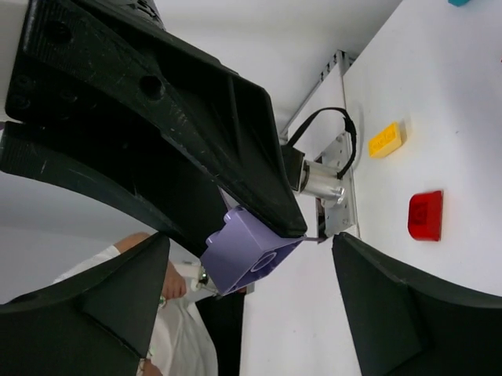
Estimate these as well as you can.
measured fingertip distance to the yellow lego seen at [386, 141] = 39.3 centimeters
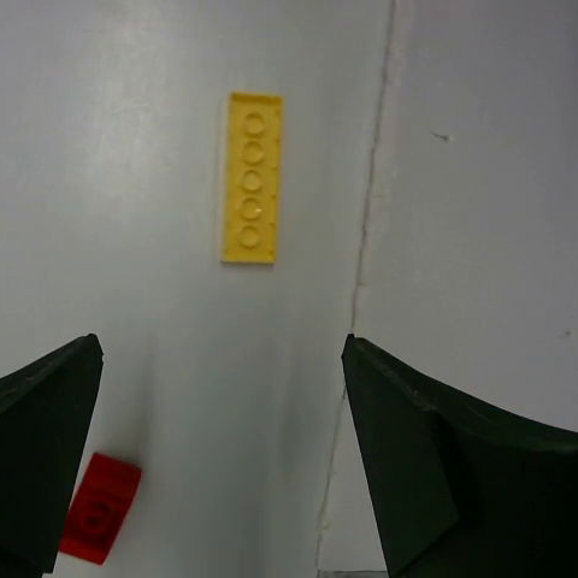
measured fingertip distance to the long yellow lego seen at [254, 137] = 16.6 centimeters
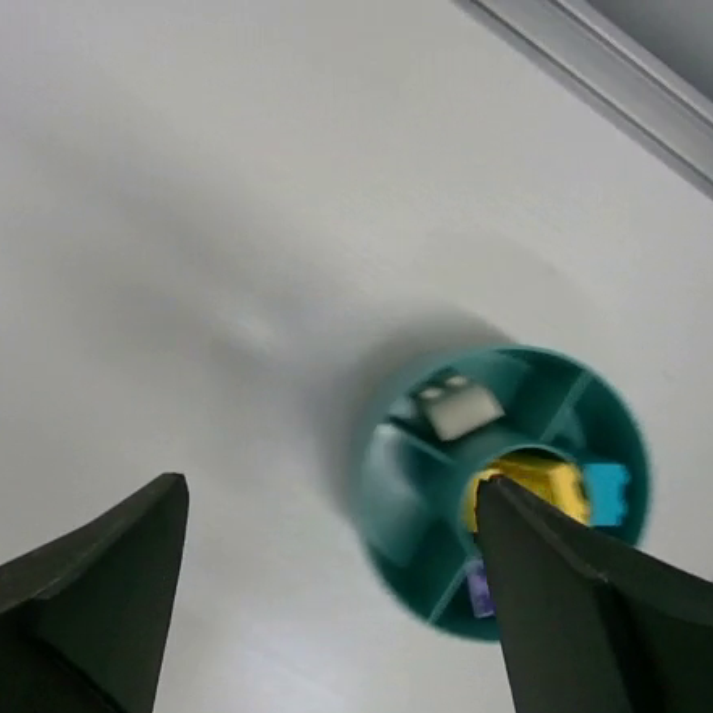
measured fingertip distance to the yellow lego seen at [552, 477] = 18.1 centimeters
